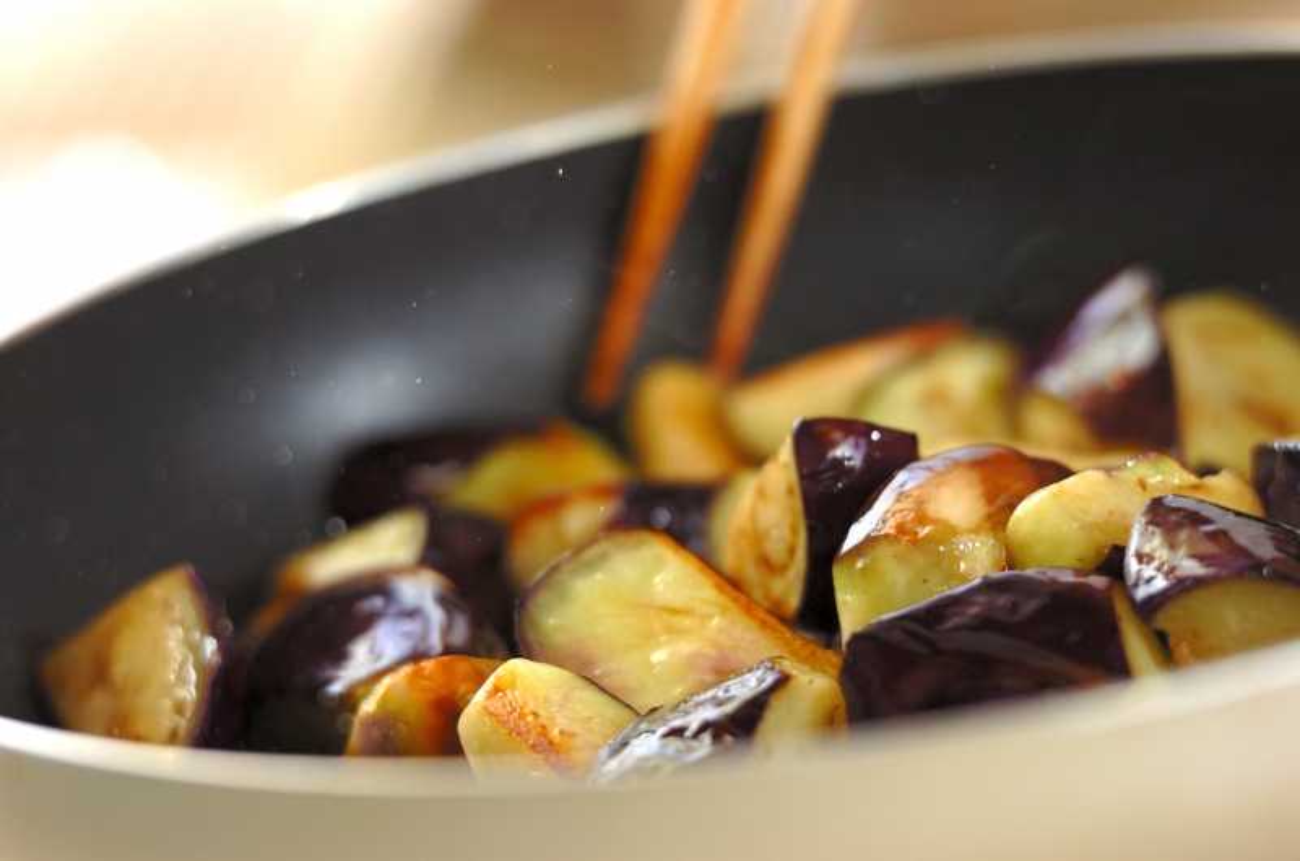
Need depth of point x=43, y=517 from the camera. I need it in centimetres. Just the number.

34.3

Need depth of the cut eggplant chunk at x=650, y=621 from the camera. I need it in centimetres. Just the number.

27.8

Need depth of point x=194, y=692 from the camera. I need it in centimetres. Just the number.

29.0

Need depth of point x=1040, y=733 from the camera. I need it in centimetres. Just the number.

19.6

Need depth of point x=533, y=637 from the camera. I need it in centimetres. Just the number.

27.9

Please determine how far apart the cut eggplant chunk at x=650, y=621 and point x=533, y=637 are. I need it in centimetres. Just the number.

1.7

